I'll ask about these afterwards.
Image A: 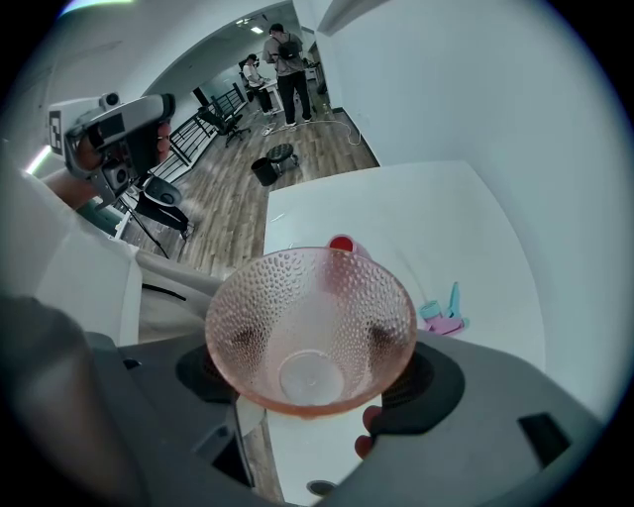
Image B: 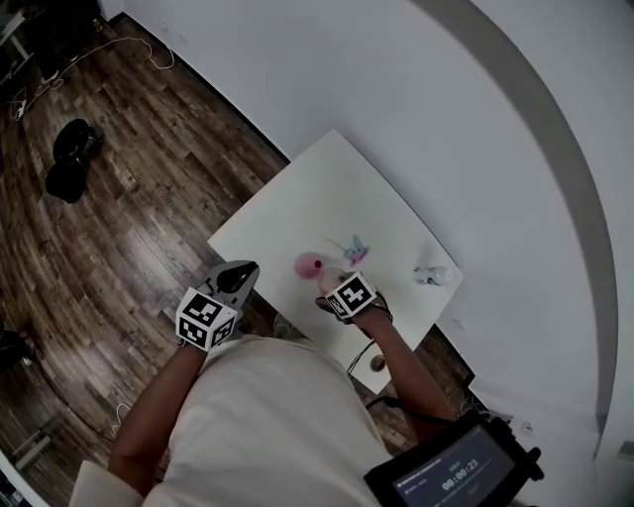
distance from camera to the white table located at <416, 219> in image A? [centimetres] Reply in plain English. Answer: The z-distance from the camera to the white table located at <416, 219> in image A is 27.6 cm.
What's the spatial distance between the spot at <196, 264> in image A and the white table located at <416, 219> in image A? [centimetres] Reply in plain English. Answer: In the real scene, the spot at <196, 264> in image A and the white table located at <416, 219> in image A are separated by 200.2 cm, point to point.
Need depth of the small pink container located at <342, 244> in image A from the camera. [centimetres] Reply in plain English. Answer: Along the camera's viewing axis, the small pink container located at <342, 244> in image A is 13.3 cm out.
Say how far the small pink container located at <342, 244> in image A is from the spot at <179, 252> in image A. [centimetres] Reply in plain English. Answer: distance from the small pink container located at <342, 244> in image A to the spot at <179, 252> in image A is roughly 244.1 cm
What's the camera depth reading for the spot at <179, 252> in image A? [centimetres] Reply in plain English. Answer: Measured from the camera, the spot at <179, 252> in image A is 167.8 cm away.
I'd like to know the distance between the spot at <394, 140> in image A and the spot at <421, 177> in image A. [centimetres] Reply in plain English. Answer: Going straight from the spot at <394, 140> in image A to the spot at <421, 177> in image A covers 84.7 cm.
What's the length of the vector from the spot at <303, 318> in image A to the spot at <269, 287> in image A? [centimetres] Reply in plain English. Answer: The distance of the spot at <303, 318> in image A from the spot at <269, 287> in image A is about 2.8 cm.
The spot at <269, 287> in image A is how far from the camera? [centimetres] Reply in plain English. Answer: Measured from the camera, the spot at <269, 287> in image A is 9.0 cm away.
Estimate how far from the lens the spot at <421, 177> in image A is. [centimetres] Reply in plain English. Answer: The spot at <421, 177> in image A is at a depth of 31.3 cm.
